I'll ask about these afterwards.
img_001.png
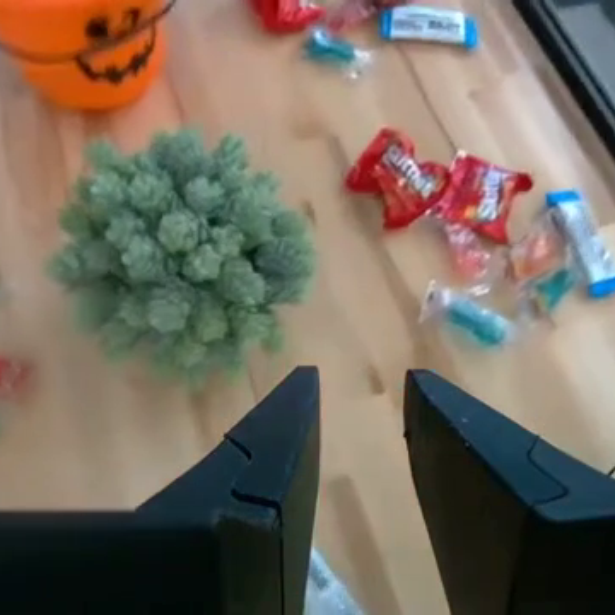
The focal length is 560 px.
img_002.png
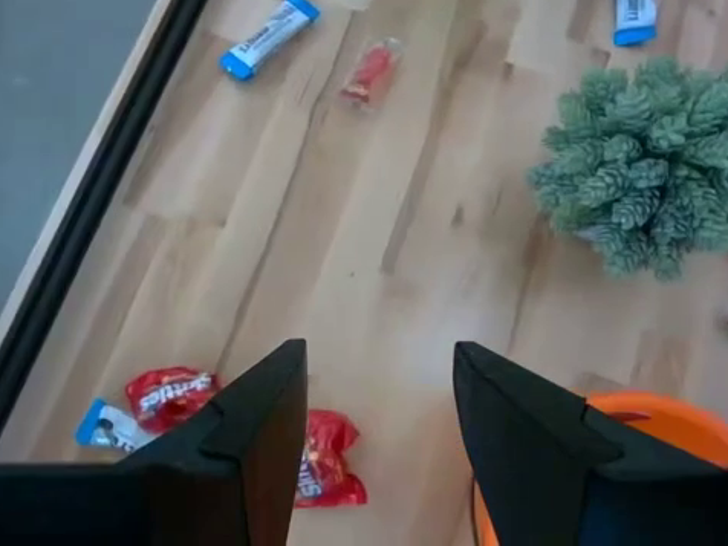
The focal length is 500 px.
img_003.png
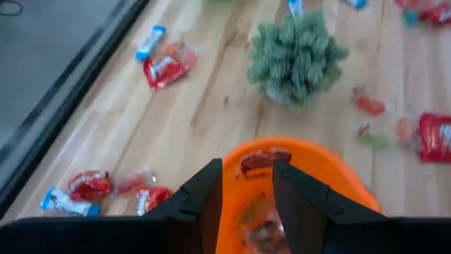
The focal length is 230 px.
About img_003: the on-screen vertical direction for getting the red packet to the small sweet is down
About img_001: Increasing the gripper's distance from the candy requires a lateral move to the left.
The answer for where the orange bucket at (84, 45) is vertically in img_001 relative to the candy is up.
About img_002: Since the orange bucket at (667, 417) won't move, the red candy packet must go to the right in the image to meet it.
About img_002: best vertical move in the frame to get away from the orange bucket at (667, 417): up
